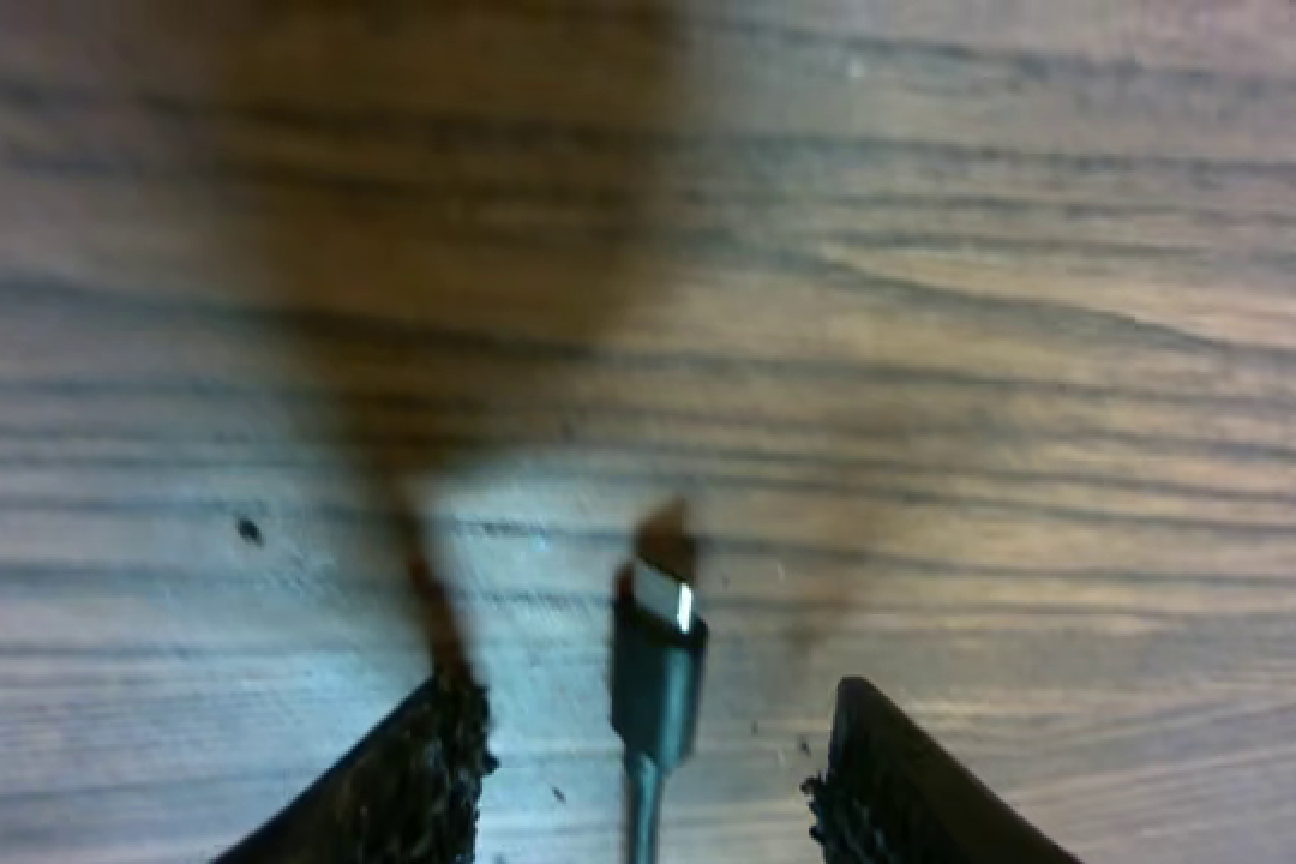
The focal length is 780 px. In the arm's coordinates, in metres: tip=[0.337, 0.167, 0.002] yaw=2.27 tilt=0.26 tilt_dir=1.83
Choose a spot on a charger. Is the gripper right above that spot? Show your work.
Charger: at (656, 649)
Spot straight below the gripper: (657, 686)
Error right in the picture: about 0.001 m
Error up in the picture: about 0.006 m
Picture right, in the arm's axes = (cos(yaw), sin(yaw)) = (cos(2.27), sin(2.27)) = (-0.644, 0.765)
Picture up, in the arm's axes = (-sin(yaw), cos(yaw)) = (-0.765, -0.644)
Move = error right * picture right + error up * picture up = 0.001 * (-0.644, 0.765) + 0.006 * (-0.765, -0.644) = (-0.005, -0.003) m
Target = tip + move = (0.337, 0.167) + (-0.005, -0.003) = (0.332, 0.164) m
Distance to move = sqrt((-0.005)^2 + (-0.003)^2) = 0.006 m
Lined up (within 0.02 m)? 0.006 < 0.02, so yes
